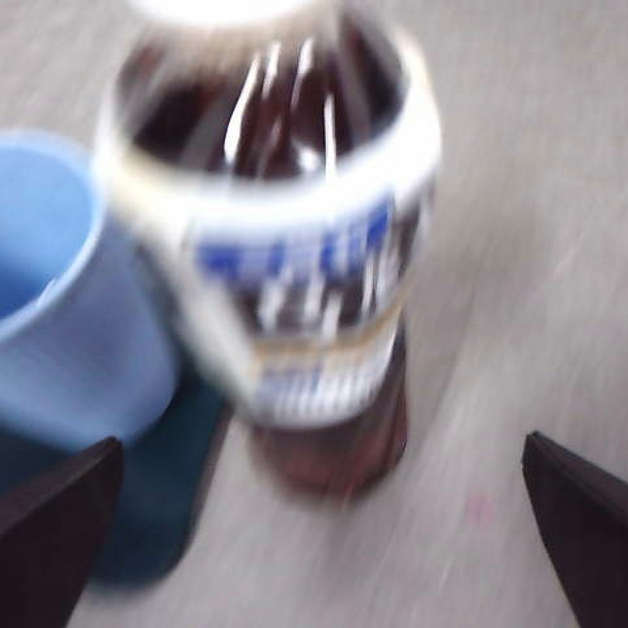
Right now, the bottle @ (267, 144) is 67 millimeters from the gripper tips.
